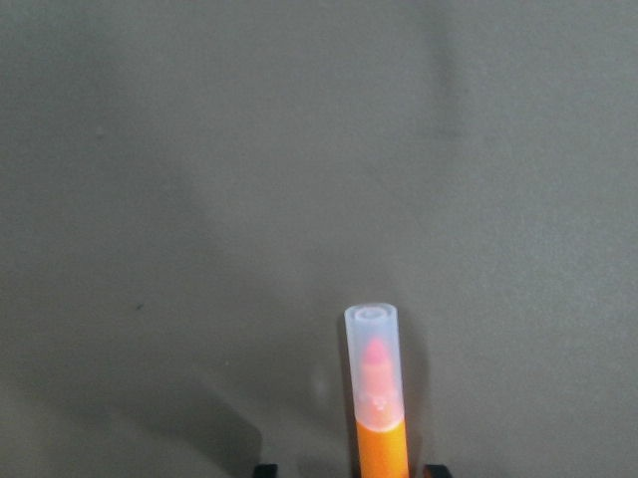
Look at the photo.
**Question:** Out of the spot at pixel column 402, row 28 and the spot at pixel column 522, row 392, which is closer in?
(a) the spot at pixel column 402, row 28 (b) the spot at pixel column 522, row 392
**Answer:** (a) the spot at pixel column 402, row 28

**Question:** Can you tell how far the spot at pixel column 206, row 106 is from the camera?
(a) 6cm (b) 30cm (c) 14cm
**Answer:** (c) 14cm

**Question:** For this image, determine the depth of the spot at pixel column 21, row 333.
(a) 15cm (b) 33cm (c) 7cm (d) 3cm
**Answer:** (a) 15cm

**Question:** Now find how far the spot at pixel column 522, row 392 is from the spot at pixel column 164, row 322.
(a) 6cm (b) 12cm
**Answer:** (b) 12cm

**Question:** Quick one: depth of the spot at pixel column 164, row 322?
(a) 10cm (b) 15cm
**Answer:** (b) 15cm

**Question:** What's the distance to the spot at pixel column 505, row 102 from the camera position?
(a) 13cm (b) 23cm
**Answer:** (a) 13cm

